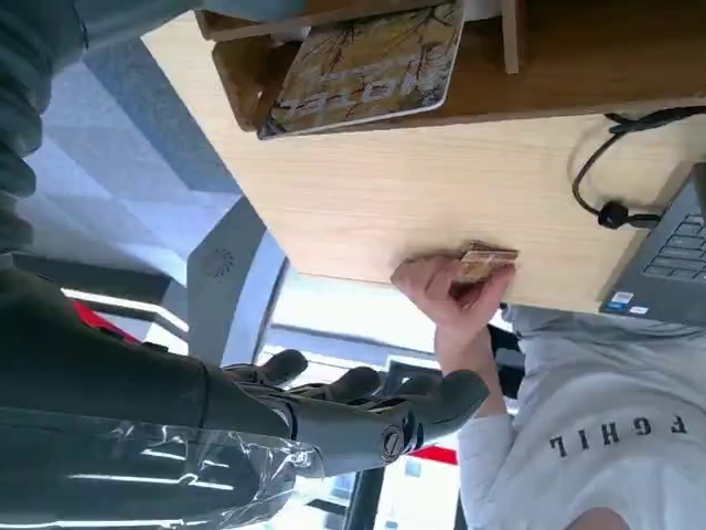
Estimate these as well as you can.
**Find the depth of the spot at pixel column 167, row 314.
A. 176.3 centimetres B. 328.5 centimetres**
B

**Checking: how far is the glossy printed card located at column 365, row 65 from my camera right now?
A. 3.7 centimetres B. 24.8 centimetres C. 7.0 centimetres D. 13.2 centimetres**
D

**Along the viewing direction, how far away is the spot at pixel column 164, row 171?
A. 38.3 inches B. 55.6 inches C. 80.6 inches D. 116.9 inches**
C

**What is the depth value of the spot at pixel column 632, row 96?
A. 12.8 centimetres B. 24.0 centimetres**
A

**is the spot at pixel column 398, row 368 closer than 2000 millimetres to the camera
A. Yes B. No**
B

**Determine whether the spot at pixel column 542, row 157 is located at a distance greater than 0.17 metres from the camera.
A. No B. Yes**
B

